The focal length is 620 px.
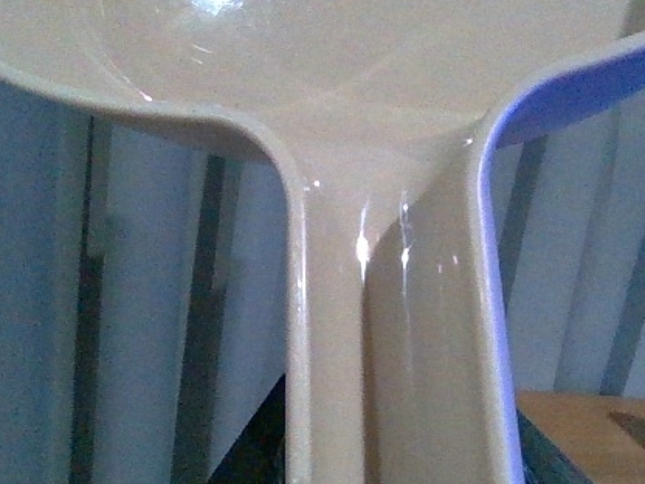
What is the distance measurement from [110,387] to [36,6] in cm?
60.0

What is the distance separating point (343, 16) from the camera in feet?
0.57

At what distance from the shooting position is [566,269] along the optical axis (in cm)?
76.5

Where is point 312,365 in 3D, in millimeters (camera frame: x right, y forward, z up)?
(-1, 79, -16)

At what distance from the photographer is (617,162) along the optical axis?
75.3 cm

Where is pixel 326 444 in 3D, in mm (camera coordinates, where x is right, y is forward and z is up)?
(0, 77, -25)

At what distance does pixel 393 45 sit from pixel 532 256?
0.64m

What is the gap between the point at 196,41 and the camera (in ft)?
0.59

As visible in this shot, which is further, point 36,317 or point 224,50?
point 36,317

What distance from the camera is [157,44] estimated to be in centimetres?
18.2

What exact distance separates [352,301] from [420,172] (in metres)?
0.02

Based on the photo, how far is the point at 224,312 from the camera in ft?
2.33

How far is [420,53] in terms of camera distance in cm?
16.8

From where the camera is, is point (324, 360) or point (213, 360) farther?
point (213, 360)

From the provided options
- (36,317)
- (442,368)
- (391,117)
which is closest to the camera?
(442,368)

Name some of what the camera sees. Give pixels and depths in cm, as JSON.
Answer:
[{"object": "white dustpan", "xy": [298, 5], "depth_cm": 17.7}]

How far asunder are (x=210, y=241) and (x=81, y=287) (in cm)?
15.3

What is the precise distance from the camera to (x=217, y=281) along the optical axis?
0.71m
